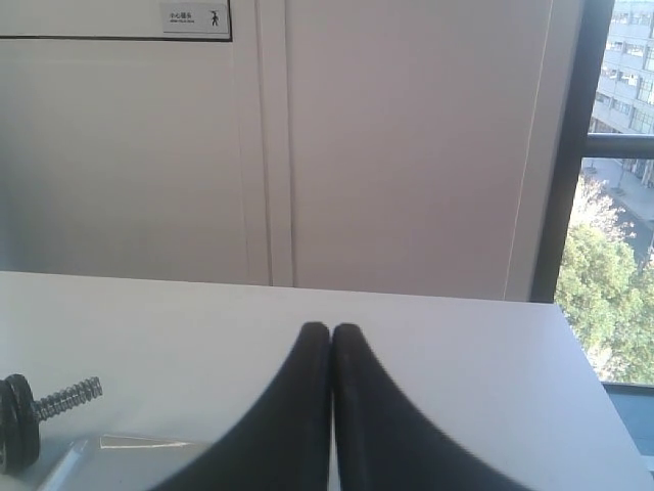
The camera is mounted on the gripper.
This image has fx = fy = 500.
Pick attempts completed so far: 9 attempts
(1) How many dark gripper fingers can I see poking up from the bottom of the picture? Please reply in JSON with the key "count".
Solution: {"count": 2}
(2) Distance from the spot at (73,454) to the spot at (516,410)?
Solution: approx. 500mm
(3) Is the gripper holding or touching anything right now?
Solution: No, the gripper doesn't appear to be holding or touching any object.
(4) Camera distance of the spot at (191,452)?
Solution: approx. 541mm
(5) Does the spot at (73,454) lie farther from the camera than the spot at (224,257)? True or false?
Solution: false
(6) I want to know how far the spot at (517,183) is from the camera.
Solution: approx. 1089mm
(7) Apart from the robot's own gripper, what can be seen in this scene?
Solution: There is a white tabletop, a dark round object with a ridged rod, a flat greyish piece at the lower left, pale wall panels with a small sign, and a window showing a tree and a building.
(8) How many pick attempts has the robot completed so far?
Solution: The robot has completed 9 attempts so far.
